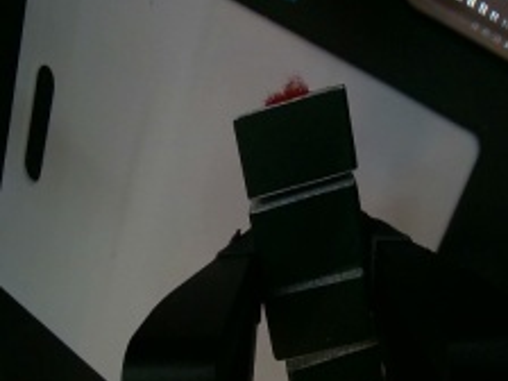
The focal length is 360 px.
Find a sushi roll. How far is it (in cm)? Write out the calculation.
Pixel: (295, 150)
Opposite edges: (257, 255), (362, 237)
Size in pixels = √((362 − 257)² + (255 − 237)²) = 107 px
Physical size ≈ 3.3 cm
Distance = focal length × physical size ÷ size in pixels = 360 × 3.3 ÷ 107 = 11.1 cm
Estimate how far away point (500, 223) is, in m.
0.216
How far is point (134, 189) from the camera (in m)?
0.304
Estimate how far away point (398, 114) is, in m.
0.226
